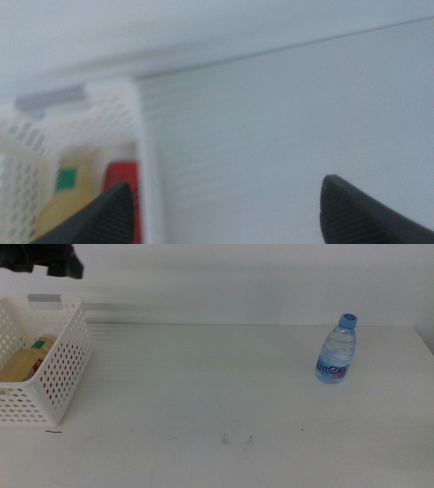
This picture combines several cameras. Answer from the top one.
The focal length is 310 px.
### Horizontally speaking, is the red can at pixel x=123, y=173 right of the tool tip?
no

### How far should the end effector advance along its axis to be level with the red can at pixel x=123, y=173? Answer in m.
0.234 m

